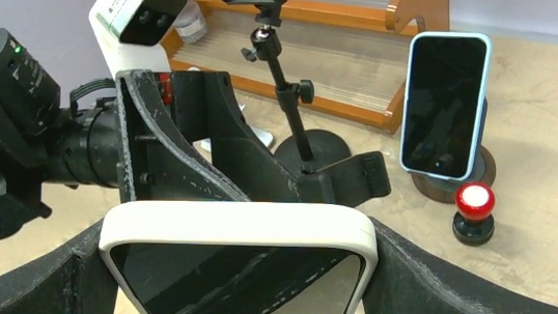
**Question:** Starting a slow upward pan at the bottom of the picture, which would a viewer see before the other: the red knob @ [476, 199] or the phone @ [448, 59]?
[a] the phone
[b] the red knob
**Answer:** [b]

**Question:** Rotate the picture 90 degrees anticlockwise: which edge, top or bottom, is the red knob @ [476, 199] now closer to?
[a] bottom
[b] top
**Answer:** [b]

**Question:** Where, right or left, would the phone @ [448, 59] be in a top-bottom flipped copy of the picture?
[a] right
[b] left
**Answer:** [a]

